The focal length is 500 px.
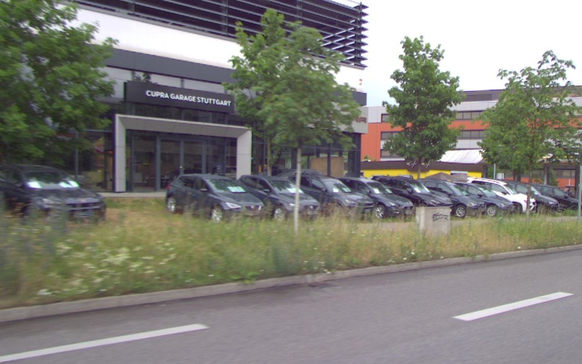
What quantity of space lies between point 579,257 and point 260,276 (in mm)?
9102

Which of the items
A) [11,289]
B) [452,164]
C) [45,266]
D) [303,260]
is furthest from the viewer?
[452,164]

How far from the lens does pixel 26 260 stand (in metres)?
7.20

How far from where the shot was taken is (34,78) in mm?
16936

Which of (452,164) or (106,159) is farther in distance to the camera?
(452,164)

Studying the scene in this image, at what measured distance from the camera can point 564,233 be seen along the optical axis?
1582 centimetres

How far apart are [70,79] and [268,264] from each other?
38.7 ft

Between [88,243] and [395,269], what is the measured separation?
227 inches

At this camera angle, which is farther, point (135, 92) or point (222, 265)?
point (135, 92)

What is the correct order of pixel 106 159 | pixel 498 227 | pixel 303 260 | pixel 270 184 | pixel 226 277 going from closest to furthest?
pixel 226 277 < pixel 303 260 < pixel 498 227 < pixel 270 184 < pixel 106 159

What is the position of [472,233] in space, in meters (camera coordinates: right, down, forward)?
(5.09, 1.38, 13.72)

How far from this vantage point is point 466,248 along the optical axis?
39.6 feet

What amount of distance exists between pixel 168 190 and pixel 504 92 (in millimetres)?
11971

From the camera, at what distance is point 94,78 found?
16919 millimetres

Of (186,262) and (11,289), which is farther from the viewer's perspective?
(186,262)

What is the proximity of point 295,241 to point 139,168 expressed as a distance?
1500 inches

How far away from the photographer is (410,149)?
26.7 m

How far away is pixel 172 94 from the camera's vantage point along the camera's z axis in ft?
89.4

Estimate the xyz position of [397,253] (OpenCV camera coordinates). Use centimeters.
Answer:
(227, 145, 1047)

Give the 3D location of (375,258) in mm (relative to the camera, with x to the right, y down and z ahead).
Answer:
(1750, 1516, 10208)

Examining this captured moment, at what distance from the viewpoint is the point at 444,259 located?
11.2m

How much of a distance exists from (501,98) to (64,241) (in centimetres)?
1363

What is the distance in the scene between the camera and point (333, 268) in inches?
368
